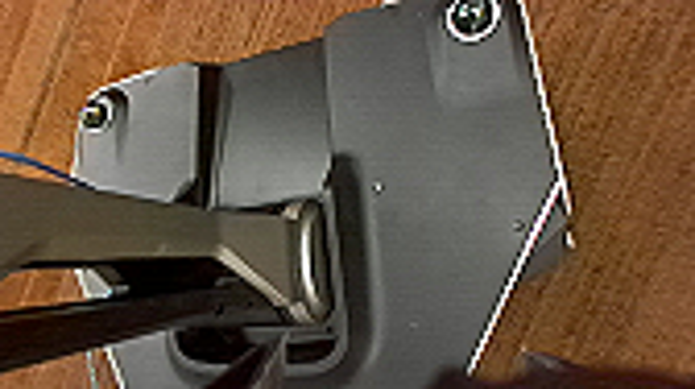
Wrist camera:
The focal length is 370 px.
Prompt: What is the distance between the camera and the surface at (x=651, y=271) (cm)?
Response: 56.0

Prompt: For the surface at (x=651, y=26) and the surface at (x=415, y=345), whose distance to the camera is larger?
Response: surface at (x=651, y=26)

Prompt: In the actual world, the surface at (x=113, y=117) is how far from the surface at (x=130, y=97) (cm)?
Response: 3.9

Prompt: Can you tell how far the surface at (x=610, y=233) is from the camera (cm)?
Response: 57.8

